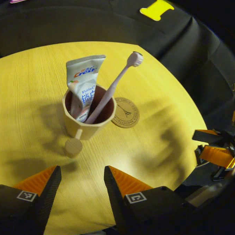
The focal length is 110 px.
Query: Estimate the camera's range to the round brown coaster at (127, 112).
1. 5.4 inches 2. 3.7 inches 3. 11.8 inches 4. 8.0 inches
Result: 3. 11.8 inches
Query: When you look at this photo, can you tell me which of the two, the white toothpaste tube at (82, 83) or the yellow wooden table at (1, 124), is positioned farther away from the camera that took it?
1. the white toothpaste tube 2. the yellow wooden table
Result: 2. the yellow wooden table
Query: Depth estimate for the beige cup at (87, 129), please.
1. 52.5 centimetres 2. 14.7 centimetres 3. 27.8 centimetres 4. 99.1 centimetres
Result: 2. 14.7 centimetres
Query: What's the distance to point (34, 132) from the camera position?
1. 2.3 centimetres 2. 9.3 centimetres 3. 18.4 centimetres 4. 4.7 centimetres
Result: 3. 18.4 centimetres
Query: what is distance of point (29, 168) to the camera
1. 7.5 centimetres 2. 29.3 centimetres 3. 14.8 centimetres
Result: 3. 14.8 centimetres
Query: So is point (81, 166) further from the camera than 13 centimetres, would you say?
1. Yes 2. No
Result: 1. Yes
